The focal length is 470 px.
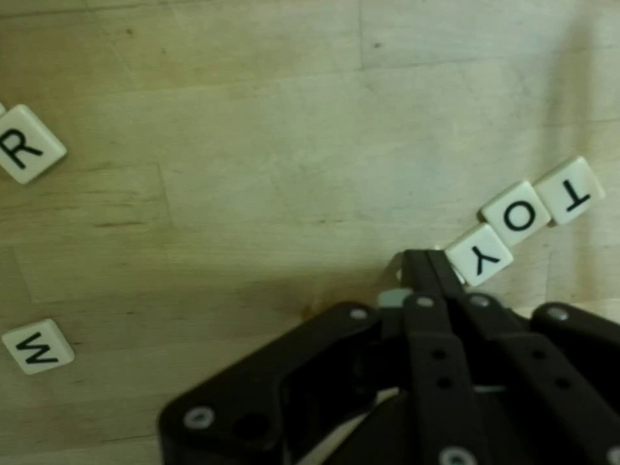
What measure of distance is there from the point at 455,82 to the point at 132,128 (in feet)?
0.34

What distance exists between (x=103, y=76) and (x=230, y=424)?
114 mm

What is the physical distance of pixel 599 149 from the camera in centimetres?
15.7

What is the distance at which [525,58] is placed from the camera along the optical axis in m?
0.15

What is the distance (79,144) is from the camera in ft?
0.51

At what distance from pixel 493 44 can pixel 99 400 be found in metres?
0.20

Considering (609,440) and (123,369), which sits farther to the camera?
(123,369)

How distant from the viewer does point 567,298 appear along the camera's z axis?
0.588ft

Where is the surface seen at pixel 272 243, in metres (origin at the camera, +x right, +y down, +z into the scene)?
(-0.013, 0.004, 0.170)

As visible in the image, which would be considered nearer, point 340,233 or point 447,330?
point 447,330

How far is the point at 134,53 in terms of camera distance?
0.14 meters

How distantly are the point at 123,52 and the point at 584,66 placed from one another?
14.3 centimetres

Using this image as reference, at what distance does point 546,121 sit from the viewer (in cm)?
15.3

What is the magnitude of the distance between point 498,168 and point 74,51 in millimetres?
139

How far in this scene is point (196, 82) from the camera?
0.487 ft

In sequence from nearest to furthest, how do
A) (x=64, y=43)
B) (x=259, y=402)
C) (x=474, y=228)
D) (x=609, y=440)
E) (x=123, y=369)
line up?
1. (x=609, y=440)
2. (x=259, y=402)
3. (x=64, y=43)
4. (x=474, y=228)
5. (x=123, y=369)

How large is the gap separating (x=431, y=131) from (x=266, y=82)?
0.06m

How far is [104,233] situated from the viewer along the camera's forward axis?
0.550ft

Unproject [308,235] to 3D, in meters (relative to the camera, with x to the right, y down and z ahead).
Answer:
(0.000, 0.001, 0.168)

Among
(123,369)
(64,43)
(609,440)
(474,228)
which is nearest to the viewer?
(609,440)

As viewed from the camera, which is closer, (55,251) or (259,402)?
(259,402)

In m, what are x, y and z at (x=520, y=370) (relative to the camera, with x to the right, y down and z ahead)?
(0.041, 0.027, 0.090)

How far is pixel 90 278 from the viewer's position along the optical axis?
0.571 ft
